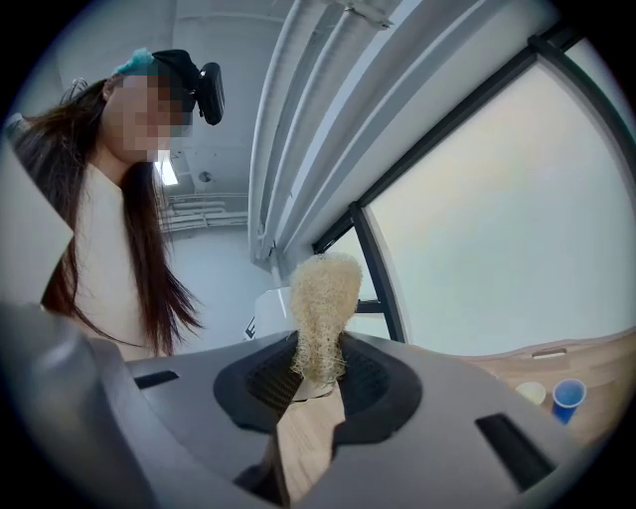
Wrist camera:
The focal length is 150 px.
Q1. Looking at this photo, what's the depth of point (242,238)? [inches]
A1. It's roughly 95.6 in from the lens.

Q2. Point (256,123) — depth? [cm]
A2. I'd say 58.6 cm.

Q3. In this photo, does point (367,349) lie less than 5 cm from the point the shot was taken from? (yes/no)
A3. no

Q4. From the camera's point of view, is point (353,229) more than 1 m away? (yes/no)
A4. yes

